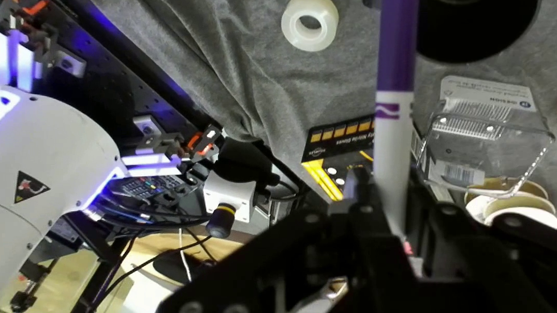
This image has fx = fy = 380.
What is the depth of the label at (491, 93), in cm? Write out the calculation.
Real size ≈ 8.5 cm
Opposite edges: (440, 86), (533, 99)
Apparent size = √((533 − 440)² + (99 − 86)²) = 94 px
Distance from the camera = focal length × real size / apparent size = 380 × 8.5 / 94 = 34.4 cm
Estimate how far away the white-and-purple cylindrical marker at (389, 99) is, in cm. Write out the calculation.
Real size ≈ 1.4 cm
Opposite edges: (375, 99), (412, 100)
Apparent size = √((412 − 375)² + (100 − 99)²) = 37 px
Distance from the camera = focal length × real size / apparent size = 380 × 1.4 / 37 = 14.4 cm
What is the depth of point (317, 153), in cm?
46.2
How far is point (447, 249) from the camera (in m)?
0.108
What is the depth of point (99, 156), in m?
0.512
